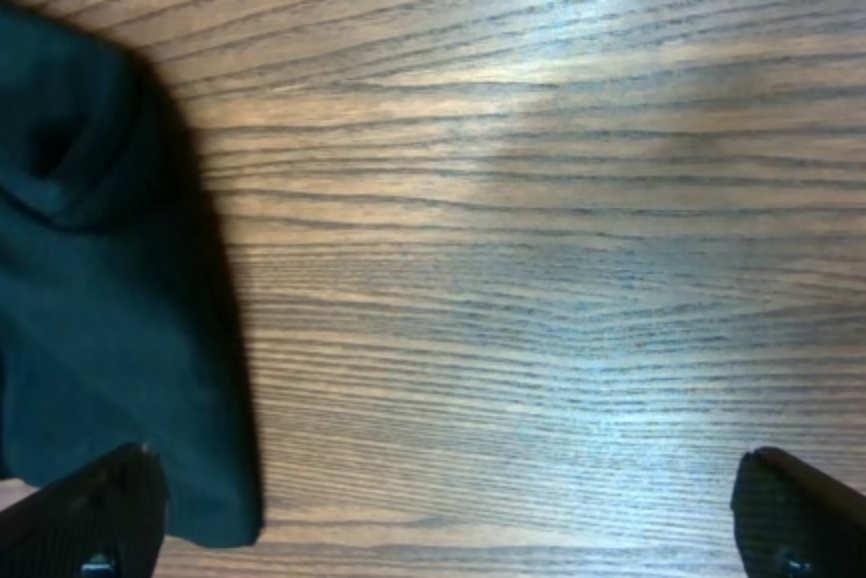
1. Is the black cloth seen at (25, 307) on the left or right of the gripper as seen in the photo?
left
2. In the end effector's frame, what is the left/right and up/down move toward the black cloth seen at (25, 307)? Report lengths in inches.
left 6.2 inches / down 1.9 inches
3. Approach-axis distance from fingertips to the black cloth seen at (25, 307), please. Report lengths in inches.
5.3 inches
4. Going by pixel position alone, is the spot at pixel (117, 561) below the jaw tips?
yes
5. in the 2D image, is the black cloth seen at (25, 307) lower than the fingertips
no
